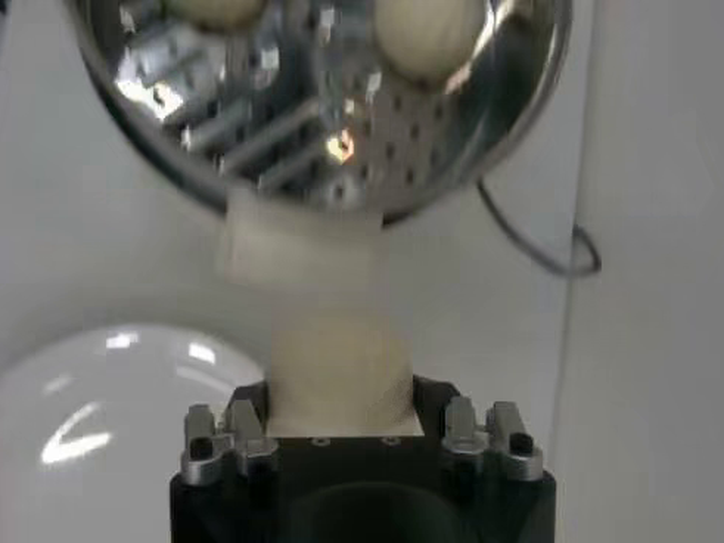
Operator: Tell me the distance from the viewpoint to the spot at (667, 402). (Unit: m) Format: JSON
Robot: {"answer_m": 0.414}
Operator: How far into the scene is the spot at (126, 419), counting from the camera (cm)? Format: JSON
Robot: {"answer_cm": 39.2}
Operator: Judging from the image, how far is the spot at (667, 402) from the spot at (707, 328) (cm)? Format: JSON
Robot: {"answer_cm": 6.7}
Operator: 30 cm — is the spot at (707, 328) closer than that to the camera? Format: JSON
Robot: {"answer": false}
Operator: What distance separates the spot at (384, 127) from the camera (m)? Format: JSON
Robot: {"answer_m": 0.338}
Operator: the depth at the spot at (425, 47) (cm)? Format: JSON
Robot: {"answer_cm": 31.5}
